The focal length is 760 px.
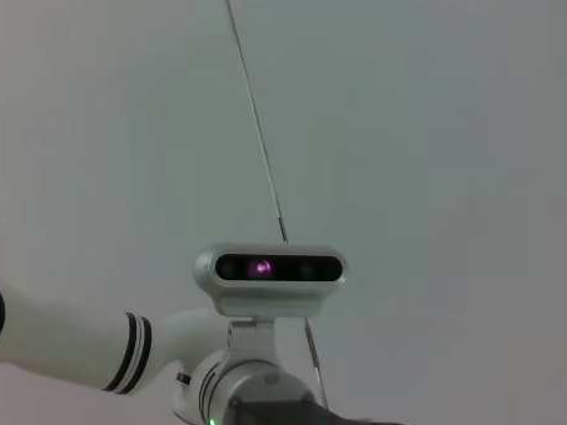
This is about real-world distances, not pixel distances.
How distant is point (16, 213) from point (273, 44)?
0.32 meters

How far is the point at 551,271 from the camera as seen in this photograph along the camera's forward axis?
0.84 metres

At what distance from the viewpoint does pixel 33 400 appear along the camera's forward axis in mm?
785

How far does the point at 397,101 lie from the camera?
0.82 metres

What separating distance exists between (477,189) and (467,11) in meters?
0.20

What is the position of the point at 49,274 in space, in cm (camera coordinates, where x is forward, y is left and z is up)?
(78.6, 24.1, -6.4)

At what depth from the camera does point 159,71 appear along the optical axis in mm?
795

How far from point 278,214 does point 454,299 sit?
21.3 cm

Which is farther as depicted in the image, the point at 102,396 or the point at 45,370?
the point at 102,396

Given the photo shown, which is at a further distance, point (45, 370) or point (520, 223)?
point (520, 223)

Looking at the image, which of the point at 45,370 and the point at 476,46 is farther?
the point at 476,46

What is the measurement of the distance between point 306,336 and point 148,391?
174mm

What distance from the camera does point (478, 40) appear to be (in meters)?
0.83

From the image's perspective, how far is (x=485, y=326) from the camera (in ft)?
2.74

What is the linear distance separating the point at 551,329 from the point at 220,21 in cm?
48.9

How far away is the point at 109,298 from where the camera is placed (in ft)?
2.60

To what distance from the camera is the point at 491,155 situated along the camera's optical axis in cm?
83.5

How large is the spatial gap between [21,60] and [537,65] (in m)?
0.56

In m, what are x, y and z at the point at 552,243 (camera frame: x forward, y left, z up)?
(0.842, -0.295, -0.033)

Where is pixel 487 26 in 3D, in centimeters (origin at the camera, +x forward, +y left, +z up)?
(83.3, -22.5, 20.5)

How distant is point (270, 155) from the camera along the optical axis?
80.9cm
